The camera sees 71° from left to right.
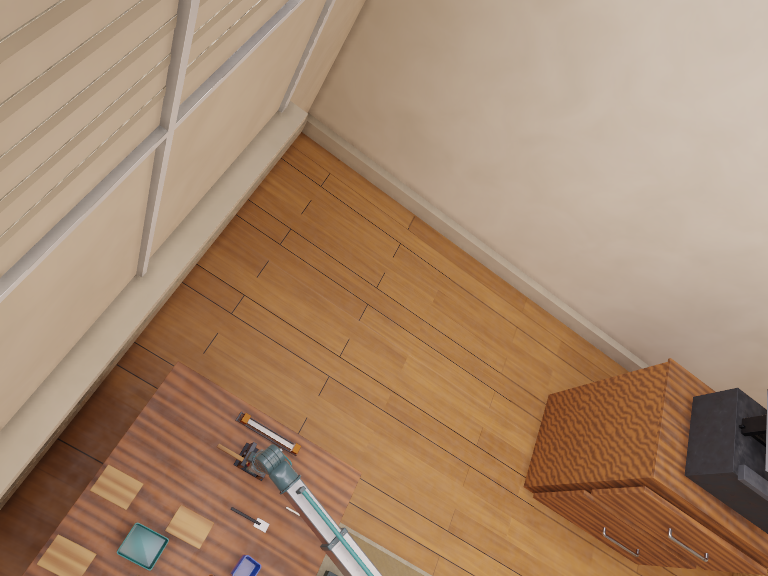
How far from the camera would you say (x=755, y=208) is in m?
2.72

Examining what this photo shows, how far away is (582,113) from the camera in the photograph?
2701mm

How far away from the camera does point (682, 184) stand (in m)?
2.78

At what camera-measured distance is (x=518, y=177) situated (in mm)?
3170

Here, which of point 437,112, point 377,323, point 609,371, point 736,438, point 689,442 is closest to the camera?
point 736,438

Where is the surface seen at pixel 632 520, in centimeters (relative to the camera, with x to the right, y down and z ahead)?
(132.4, 123.9, 288.9)

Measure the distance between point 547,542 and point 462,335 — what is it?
1328 mm

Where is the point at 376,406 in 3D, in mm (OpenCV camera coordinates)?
(-42, 670, 3064)

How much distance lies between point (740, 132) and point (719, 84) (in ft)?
0.89

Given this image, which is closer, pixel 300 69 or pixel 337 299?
pixel 300 69

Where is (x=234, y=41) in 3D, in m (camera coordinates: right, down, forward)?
(-0.351, -0.579, 1.273)

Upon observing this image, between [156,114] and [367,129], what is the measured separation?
235.7cm

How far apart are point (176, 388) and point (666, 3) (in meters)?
2.43

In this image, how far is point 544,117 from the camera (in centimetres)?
280.3

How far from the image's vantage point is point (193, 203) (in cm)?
200.8

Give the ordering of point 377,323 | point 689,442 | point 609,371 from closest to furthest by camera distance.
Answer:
1. point 689,442
2. point 377,323
3. point 609,371

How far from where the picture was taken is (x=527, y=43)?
254.4 centimetres

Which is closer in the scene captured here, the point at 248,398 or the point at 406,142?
the point at 248,398

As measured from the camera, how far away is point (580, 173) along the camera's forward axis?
2976 mm

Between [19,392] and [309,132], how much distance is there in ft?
8.02

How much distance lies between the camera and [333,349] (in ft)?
10.08

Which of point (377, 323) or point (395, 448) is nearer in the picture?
point (395, 448)

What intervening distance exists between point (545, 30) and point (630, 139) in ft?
2.29
